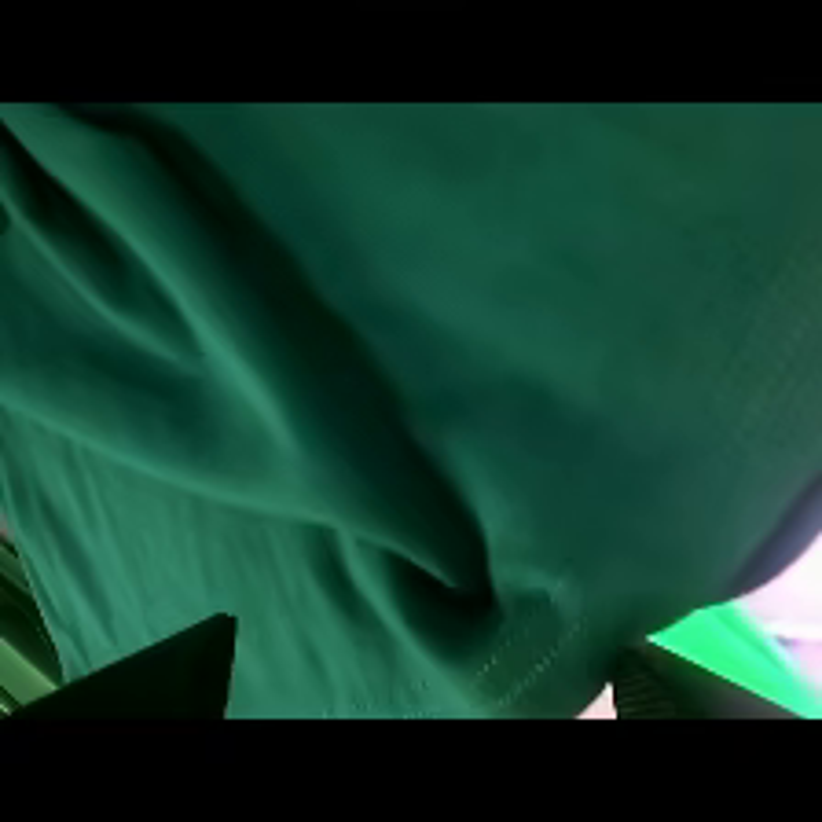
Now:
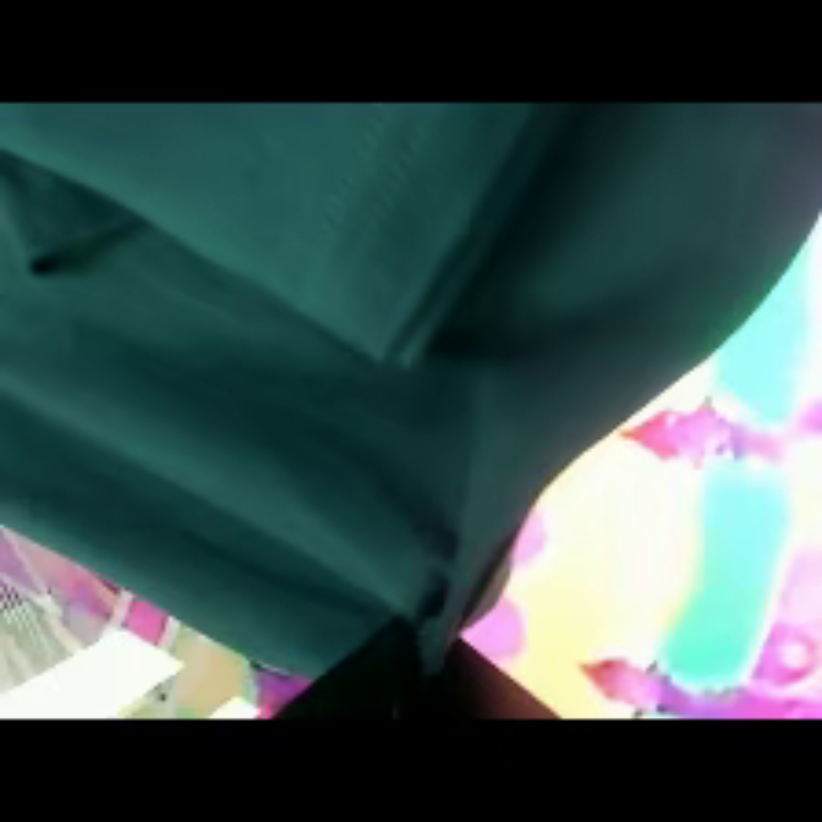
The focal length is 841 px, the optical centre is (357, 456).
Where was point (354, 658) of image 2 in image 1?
on the gripper
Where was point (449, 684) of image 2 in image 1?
on the gripper
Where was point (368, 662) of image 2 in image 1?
on the gripper
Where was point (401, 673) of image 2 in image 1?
on the gripper
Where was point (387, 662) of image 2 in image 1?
on the gripper
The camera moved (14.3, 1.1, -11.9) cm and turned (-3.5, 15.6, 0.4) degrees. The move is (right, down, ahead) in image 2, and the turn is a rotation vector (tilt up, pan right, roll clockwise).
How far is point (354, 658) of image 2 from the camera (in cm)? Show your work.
Match in image 1: it moves with the camera, so can't triangulate
Depth ≈ 13.7 cm
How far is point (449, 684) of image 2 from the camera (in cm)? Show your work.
Match in image 1: it moves with the camera, so can't triangulate
Depth ≈ 12.7 cm
